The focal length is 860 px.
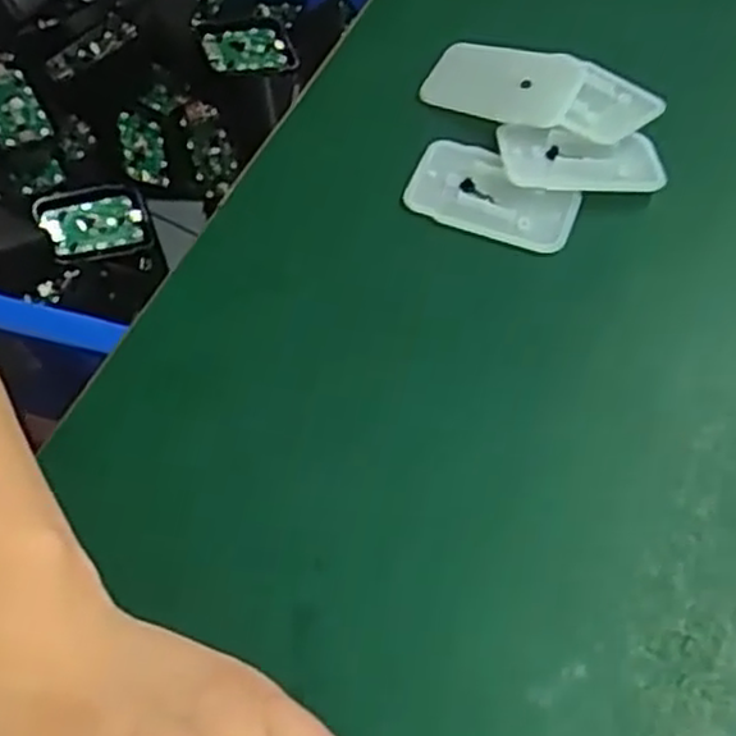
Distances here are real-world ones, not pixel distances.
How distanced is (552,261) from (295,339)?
0.107 m

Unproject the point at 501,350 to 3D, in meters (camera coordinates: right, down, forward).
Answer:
(0.053, -0.007, 0.342)

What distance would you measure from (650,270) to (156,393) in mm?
202

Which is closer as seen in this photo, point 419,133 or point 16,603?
point 16,603

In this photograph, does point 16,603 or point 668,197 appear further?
point 668,197

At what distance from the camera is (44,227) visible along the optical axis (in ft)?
1.702

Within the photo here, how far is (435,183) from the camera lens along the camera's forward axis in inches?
14.04

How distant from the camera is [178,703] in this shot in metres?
0.212

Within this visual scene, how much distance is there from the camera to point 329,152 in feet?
1.193

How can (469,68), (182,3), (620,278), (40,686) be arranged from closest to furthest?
(40,686) < (620,278) < (469,68) < (182,3)

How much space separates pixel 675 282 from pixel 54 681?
25.6 centimetres

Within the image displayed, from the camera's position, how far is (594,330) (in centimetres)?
33.6

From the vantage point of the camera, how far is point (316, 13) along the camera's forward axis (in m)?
0.635

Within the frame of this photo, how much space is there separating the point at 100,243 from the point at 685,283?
0.361 metres

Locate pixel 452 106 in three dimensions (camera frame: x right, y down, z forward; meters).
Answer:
(0.037, -0.115, 0.379)

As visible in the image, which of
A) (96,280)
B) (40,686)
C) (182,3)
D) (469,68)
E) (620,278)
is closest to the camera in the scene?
(40,686)

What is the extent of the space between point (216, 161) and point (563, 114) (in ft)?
0.944

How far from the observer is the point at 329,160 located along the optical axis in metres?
0.362

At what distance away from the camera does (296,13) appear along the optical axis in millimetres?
638

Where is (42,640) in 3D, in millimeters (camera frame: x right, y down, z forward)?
(-79, 66, 213)

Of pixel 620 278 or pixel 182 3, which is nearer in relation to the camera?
pixel 620 278

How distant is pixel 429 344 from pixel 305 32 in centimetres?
38.2

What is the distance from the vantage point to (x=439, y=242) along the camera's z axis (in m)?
0.353
